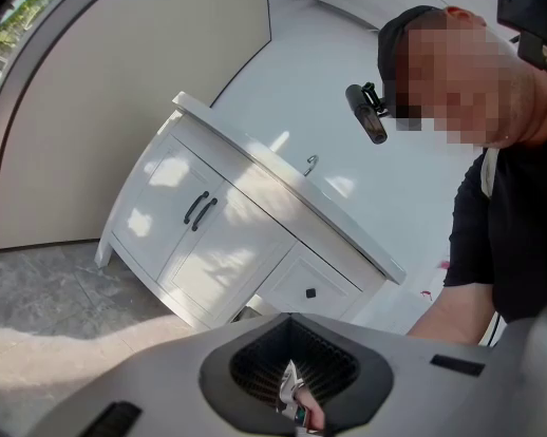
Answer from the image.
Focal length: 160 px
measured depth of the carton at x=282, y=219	not in this picture
closest between the surface at x=415, y=147 and the surface at x=183, y=167	the surface at x=183, y=167
est. distance the white vanity at x=268, y=195 to the surface at x=204, y=290	384 mm
